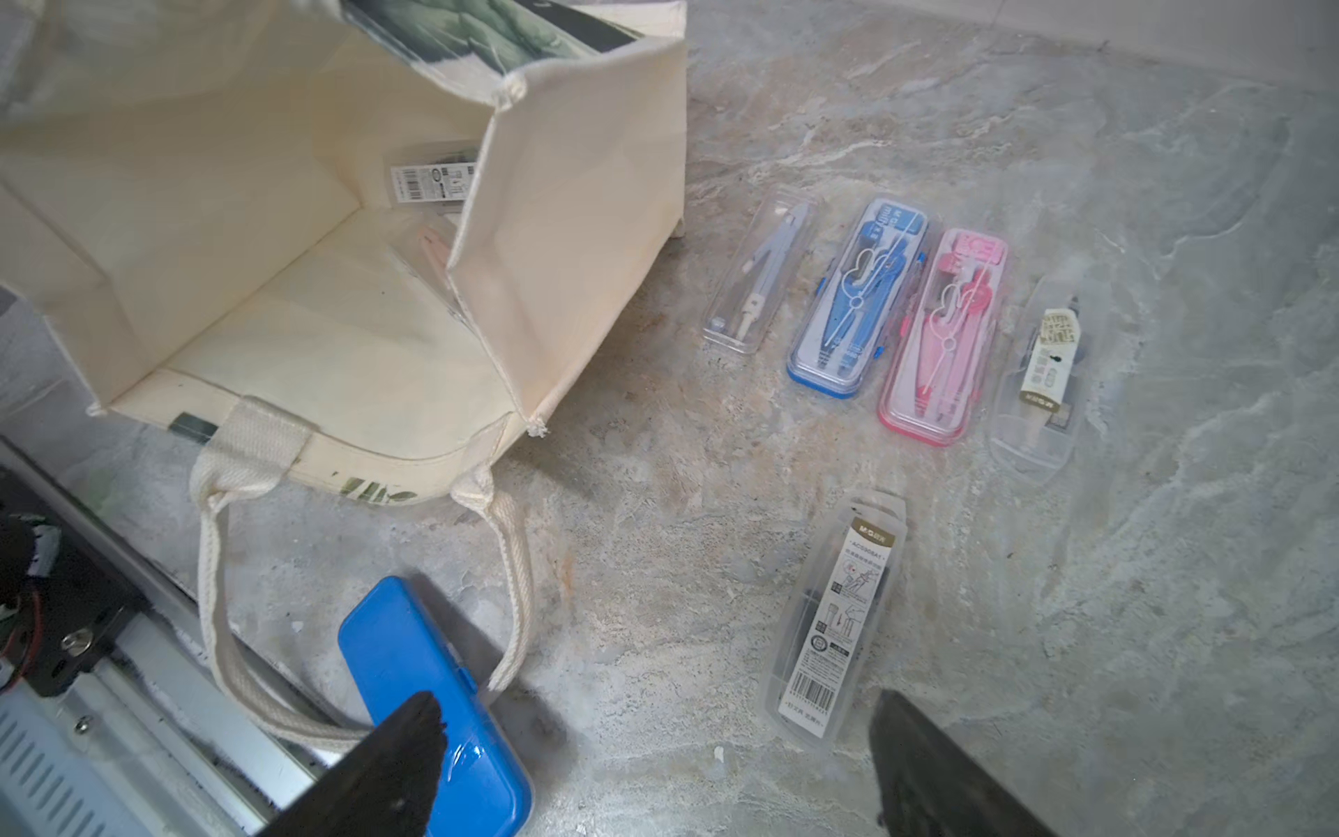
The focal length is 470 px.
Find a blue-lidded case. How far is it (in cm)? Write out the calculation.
Pixel: (876, 268)
Edges: (823, 278), (890, 311)
Apparent size = √((890 - 823)² + (311 - 278)²) = 75 px
Actual size ≈ 4.9 cm
Distance from the camera = focal length × actual size / apparent size = 470 × 4.9 / 75 = 30.7 cm
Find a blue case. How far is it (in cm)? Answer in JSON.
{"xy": [402, 660], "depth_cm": 26.9}
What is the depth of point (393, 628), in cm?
27.6
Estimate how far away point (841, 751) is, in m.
0.247
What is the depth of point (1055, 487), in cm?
28.0
